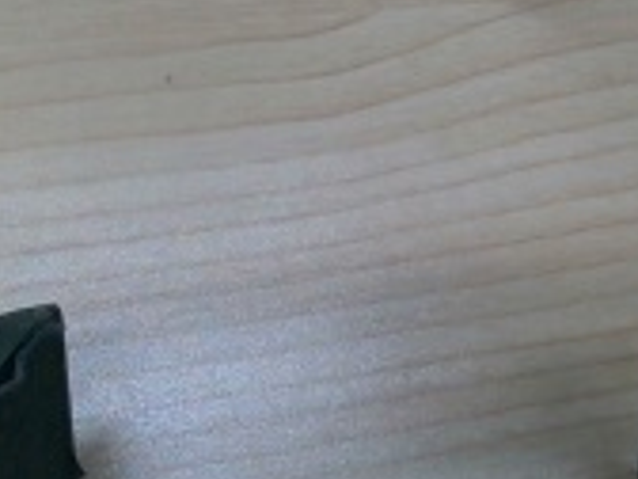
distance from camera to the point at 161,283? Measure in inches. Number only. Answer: 4.6
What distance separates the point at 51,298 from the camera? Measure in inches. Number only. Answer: 4.5
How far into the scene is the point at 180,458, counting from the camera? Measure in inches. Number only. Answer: 4.0
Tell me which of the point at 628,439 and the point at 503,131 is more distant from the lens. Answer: point at 503,131
